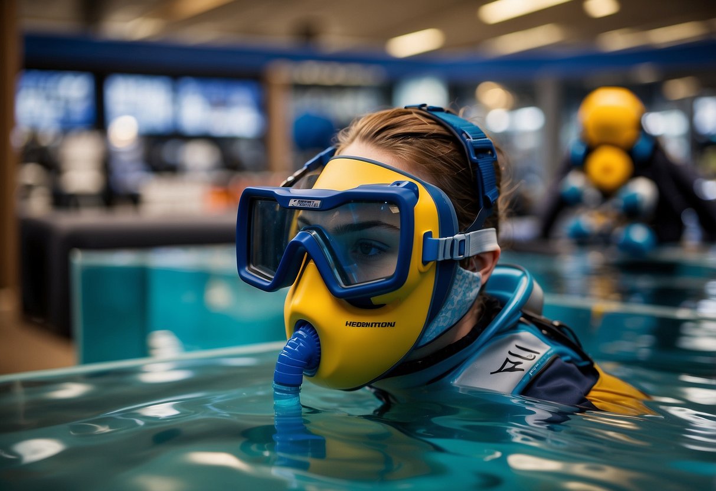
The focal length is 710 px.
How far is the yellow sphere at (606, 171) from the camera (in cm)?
359.6
